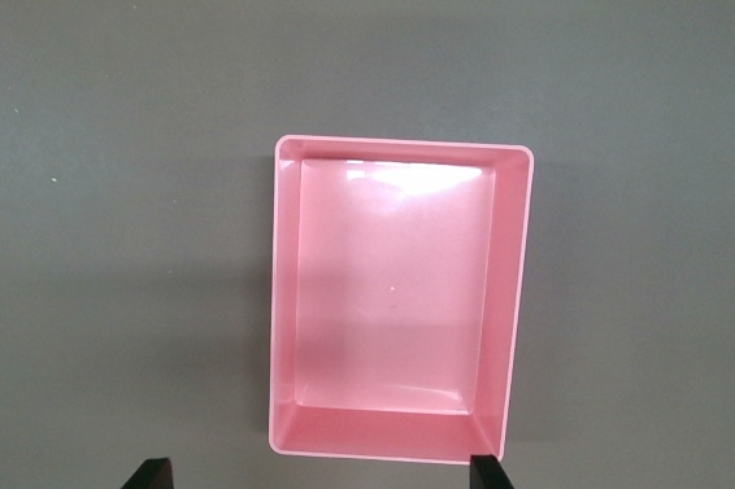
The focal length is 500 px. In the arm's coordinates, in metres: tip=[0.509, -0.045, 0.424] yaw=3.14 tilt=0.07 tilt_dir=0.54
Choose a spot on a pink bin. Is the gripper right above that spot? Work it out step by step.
Pink bin: at (399, 235)
Going straight down, the gripper lands at: (362, 278)
Error right in the image: about 0.043 m
Error up in the image: about 0.049 m
Image right, in the arm's axes = (cos(yaw), sin(yaw)) = (cos(3.14), sin(3.14)) = (-1.000, 0.002)
Image up, in the arm's axes = (-sin(yaw), cos(yaw)) = (-0.002, -1.000)
Move = error right * image right + error up * image up = 0.043 * (-1.000, 0.002) + 0.049 * (-0.002, -1.000) = (-0.043, -0.049) m
Target = tip + move = (0.509, -0.045) + (-0.043, -0.049) = (0.466, -0.094) m
Distance to move = sqrt((-0.043)^2 + (-0.049)^2) = 0.065 m
Lined up (within 0.02 m)? 0.065 >= 0.02, so no
